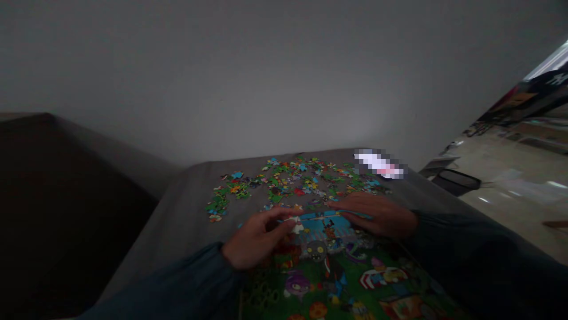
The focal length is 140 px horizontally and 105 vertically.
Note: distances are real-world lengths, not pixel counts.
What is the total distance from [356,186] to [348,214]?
158 mm

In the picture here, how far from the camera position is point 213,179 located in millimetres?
392

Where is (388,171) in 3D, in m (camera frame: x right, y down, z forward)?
(0.319, 0.047, 0.451)

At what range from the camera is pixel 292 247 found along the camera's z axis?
0.249 metres

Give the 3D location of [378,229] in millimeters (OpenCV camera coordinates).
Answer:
(140, 142, 222)

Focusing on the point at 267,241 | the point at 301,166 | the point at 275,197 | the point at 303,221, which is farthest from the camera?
the point at 301,166

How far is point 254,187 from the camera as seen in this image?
369 millimetres

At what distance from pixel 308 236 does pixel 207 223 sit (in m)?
0.201

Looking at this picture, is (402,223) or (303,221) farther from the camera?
(303,221)

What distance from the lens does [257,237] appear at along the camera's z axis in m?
0.188

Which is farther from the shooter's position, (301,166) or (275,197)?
(301,166)

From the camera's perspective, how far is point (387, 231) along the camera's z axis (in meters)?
0.214

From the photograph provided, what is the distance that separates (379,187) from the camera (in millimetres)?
381

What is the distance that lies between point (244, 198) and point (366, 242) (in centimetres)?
27.1

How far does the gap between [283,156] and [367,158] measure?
28.8 centimetres

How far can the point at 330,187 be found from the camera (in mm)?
380

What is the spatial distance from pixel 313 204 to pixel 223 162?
0.331m

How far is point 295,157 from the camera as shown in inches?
19.85

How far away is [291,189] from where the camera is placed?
0.371 m

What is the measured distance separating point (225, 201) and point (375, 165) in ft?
1.554

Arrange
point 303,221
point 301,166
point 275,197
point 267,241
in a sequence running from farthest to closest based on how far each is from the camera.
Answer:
point 301,166, point 275,197, point 303,221, point 267,241

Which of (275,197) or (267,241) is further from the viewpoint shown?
(275,197)

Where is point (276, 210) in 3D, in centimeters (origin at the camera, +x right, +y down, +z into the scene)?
(-1.8, 10.6, 22.8)
